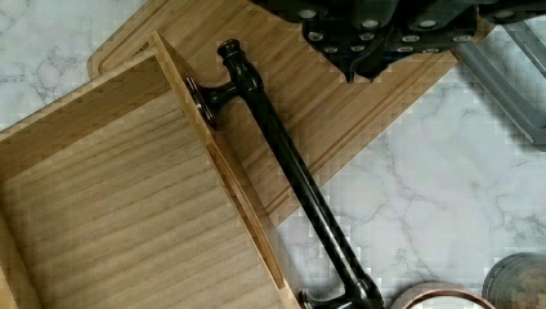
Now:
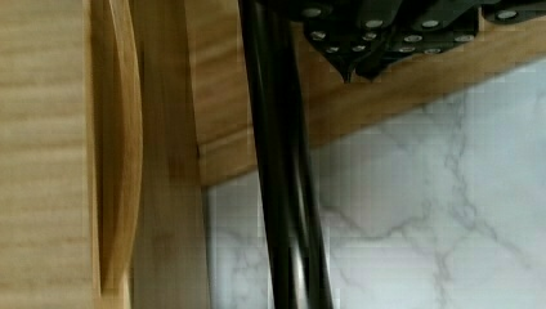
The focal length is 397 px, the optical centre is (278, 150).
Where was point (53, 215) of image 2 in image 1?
[208, 270]
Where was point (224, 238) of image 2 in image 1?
[294, 249]
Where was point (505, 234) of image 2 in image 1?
[428, 196]
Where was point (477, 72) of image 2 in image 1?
[387, 120]
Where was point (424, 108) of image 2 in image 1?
[368, 147]
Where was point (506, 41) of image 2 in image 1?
[396, 99]
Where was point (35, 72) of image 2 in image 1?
[166, 203]
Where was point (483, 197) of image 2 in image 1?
[411, 181]
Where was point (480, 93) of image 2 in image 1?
[393, 129]
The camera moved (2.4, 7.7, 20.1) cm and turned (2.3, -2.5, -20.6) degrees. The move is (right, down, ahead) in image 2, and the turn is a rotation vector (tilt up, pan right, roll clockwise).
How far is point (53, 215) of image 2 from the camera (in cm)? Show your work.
In image 1: (208, 270)
Lens distortion: small
Without the rotation = (208, 270) rotated by (-2.3, 2.5, 20.6) degrees = (184, 257)
Disparity in x = 184 - 53 = 131 px
Pixels from centre = 184 - 278 = -94 px
Depth = (focal length × move right - pixels from centre × move ahead) / disparity = (397 × 2.4 - (-94) × 20.1) / 131 = (952.8 - (-1889.4)) / 131 = 2842.2 / 131 = 21.7 cm
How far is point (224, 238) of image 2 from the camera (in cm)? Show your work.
In image 1: (294, 249)
Lens distortion: small
Without the rotation = (294, 249) rotated by (-2.3, 2.5, 20.6) degrees = (272, 268)
Disparity in x = 272 - 224 = 48 px
Pixels from centre = 272 - 278 = -6 px
Depth = (focal length × move right - pixels from centre × move ahead) / disparity = (397 × 2.4 - (-6) × 20.1) / 48 = (952.8 - (-120.6)) / 48 = 1073.4 / 48 = 22.4 cm
